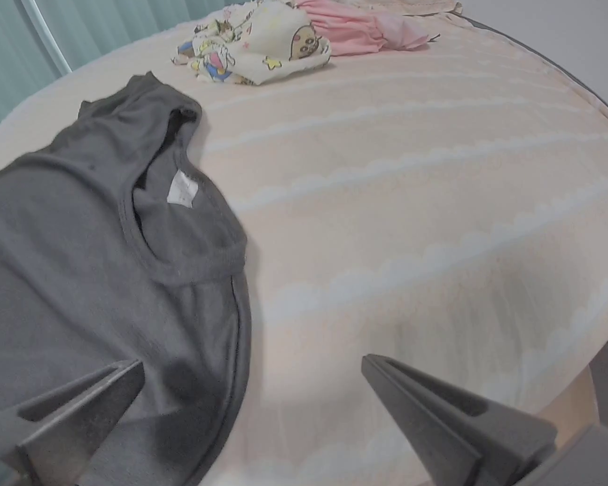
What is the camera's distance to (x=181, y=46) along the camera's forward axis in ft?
1.047

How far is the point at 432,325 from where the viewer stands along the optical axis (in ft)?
0.384

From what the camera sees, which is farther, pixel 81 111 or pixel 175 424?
pixel 81 111

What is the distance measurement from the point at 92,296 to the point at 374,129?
0.834ft

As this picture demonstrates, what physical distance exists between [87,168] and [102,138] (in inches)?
2.39

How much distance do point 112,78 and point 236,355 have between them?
679 mm

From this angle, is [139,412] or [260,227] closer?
[139,412]

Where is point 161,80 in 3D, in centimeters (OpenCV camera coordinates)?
(-22.9, -28.4, 31.8)

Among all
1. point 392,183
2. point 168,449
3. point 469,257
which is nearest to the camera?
point 168,449

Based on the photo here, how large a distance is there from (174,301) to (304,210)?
9.5 centimetres

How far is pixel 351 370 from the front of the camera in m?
0.106

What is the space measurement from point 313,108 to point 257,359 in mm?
225

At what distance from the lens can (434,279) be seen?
13.0 centimetres

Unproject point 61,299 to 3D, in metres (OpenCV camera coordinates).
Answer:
(-0.161, 0.040, 0.110)

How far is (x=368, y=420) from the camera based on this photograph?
0.312ft

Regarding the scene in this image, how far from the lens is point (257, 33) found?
8.67 inches

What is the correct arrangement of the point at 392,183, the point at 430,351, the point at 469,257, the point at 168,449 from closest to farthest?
the point at 168,449, the point at 430,351, the point at 469,257, the point at 392,183

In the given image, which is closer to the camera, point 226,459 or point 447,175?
point 226,459

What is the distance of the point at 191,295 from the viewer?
121mm

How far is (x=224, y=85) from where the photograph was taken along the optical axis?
272 mm

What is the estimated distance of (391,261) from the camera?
136 mm

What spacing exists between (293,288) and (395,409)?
73mm

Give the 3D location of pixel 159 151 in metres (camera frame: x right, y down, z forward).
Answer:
(-0.133, -0.088, 0.194)
